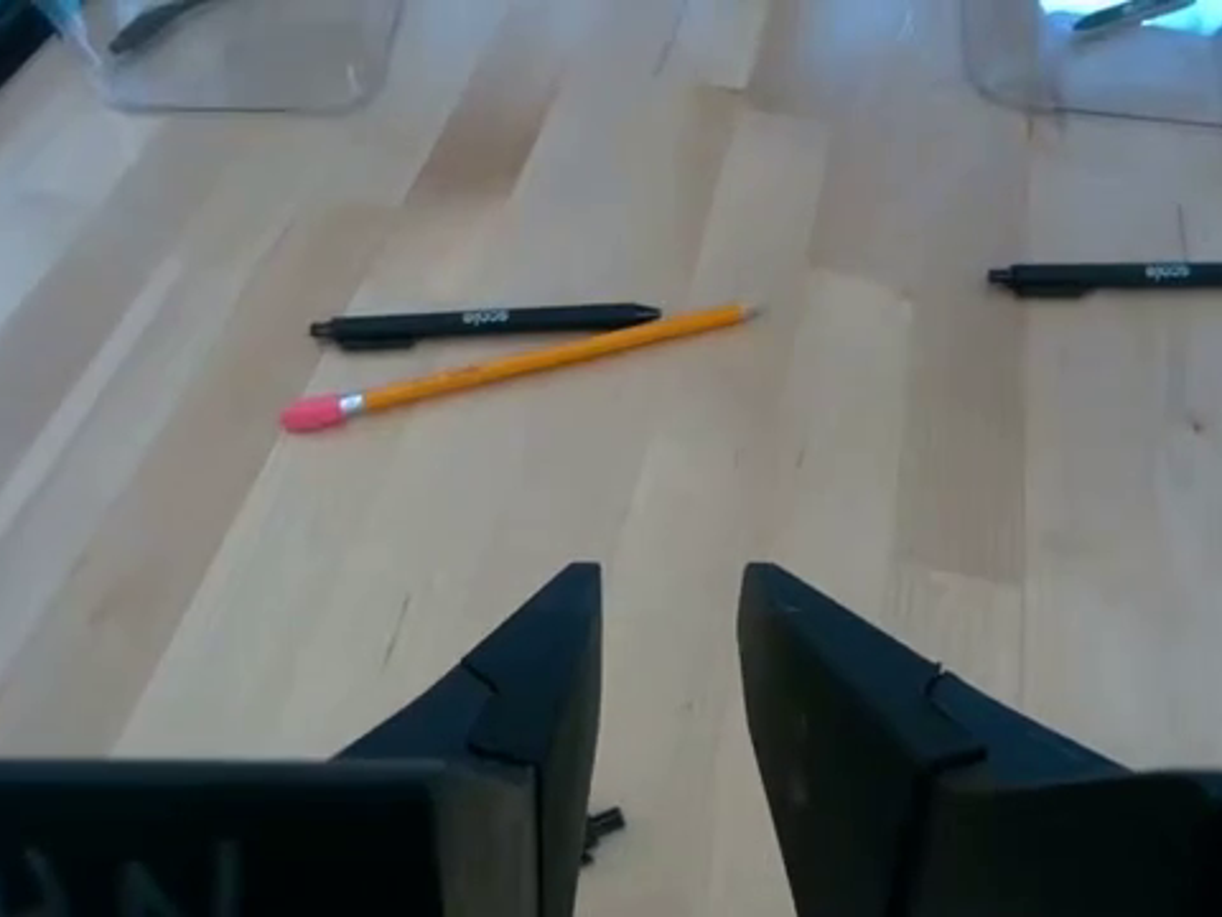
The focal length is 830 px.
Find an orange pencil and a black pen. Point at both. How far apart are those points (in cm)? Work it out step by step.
Orange pencil: at (322, 411), depth ≈ 32.2 cm
Black pen: at (362, 332), depth ≈ 34.0 cm
Offset in the image plane ≈ 3.5 cm
Depth offset = 34.0 - 32.2 = 1.8 cm
Straight-line distance = sqrt(offset in the image plane^2 + depth offset^2) = sqrt(3.5^2 + 1.8^2) = 3.9 cm
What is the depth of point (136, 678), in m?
0.28
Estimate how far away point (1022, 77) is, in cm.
42.2
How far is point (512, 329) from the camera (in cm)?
34.4
